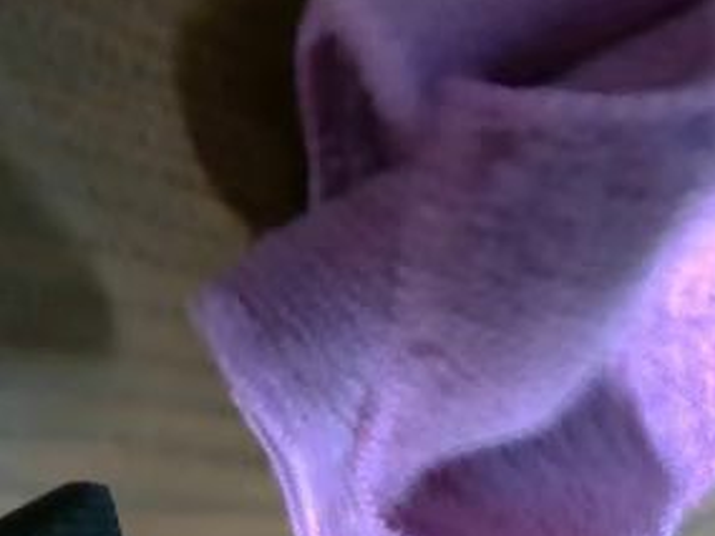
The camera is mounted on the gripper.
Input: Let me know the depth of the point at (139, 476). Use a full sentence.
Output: The point at (139, 476) is at a depth of 0.131 metres.
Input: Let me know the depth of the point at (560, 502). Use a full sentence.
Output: The point at (560, 502) is at a depth of 0.121 metres.
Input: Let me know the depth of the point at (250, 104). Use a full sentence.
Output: The point at (250, 104) is at a depth of 0.106 metres.
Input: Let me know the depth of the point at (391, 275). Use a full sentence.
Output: The point at (391, 275) is at a depth of 0.080 metres.
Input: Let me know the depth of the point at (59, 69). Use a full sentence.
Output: The point at (59, 69) is at a depth of 0.093 metres.
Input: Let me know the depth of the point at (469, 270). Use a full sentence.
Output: The point at (469, 270) is at a depth of 0.076 metres.
